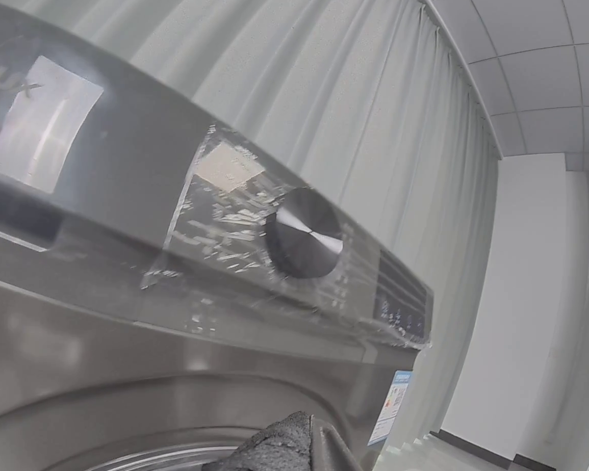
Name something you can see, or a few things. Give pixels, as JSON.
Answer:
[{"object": "bunched cloth", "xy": [275, 448]}]

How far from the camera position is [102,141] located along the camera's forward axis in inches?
4.06

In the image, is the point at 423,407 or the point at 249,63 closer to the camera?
the point at 249,63

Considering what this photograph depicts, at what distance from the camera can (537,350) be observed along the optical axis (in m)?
1.476

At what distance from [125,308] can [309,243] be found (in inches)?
4.33

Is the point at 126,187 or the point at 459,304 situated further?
the point at 459,304

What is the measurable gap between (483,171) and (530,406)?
2.000 meters

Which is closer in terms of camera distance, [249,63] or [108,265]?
[108,265]

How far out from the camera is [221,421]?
156 millimetres

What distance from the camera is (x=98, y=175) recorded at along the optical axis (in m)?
0.100

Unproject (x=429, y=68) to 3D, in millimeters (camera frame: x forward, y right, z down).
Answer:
(1446, 826, -1084)

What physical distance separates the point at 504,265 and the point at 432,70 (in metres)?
1.726

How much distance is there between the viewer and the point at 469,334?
75.88 inches

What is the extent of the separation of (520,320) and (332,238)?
8.077ft

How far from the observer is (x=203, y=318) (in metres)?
0.137

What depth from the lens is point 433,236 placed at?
4.546ft

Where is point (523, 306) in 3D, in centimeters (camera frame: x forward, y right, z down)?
(170.9, 191.8, 51.3)

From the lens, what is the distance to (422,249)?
1308 millimetres
